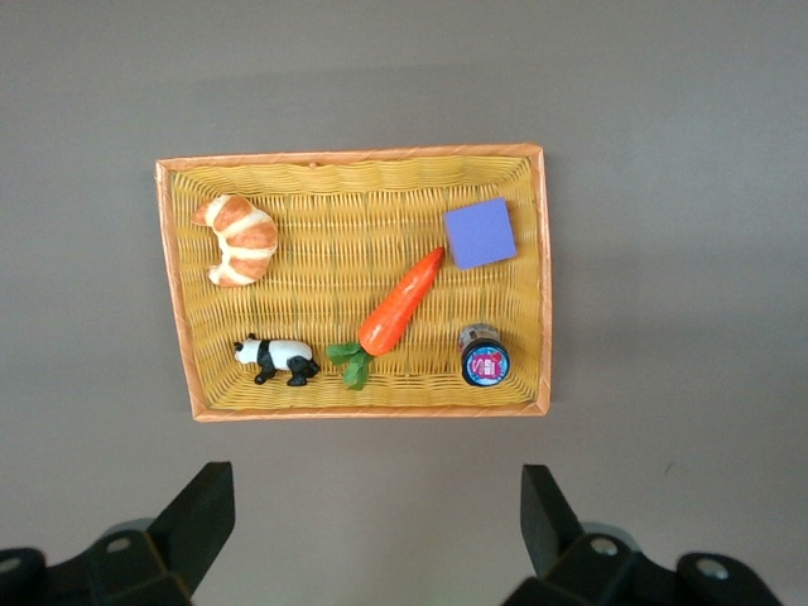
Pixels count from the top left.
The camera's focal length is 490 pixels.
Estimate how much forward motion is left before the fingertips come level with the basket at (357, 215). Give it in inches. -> Close to 15.9 inches.
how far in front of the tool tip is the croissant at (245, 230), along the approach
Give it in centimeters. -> Roughly 36.0 centimeters.
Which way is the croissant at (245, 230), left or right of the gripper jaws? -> Left.
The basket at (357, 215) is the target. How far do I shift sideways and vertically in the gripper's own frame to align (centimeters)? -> Go 4.7 centimeters left and 13.3 centimeters up.
